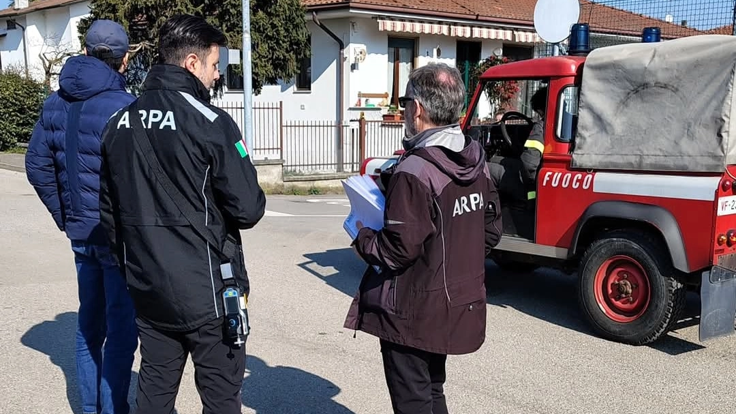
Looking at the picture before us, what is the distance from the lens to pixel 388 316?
2.87 m

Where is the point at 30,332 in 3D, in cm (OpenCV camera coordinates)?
(-258, 96, 545)

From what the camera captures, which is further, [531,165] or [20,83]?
[20,83]

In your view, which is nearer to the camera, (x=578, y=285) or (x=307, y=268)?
(x=578, y=285)

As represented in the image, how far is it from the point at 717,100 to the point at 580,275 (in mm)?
1640

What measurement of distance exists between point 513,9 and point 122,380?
21.4 meters

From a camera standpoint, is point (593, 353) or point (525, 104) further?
point (525, 104)

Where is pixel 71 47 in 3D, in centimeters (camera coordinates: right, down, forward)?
(-1136, -610, 2734)

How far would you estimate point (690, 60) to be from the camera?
16.7 feet

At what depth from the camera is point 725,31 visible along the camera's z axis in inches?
375

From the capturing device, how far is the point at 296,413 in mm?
4094

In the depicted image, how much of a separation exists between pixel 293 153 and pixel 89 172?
46.5 feet

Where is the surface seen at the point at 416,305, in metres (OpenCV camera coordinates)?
(0.19, 0.39, 2.83)

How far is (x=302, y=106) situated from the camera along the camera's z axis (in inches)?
813

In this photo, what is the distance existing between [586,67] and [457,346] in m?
3.55

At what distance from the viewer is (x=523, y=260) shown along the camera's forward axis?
625 centimetres

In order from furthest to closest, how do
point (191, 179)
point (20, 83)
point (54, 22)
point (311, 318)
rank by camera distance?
point (54, 22) > point (20, 83) > point (311, 318) > point (191, 179)

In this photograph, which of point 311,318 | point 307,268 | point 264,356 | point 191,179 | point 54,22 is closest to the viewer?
point 191,179

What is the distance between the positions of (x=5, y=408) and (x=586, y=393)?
136 inches

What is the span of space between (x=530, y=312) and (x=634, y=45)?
7.90ft

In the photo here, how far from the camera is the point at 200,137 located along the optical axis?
2617 millimetres

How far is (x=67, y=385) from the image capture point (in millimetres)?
4441

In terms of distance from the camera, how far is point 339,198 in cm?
1557
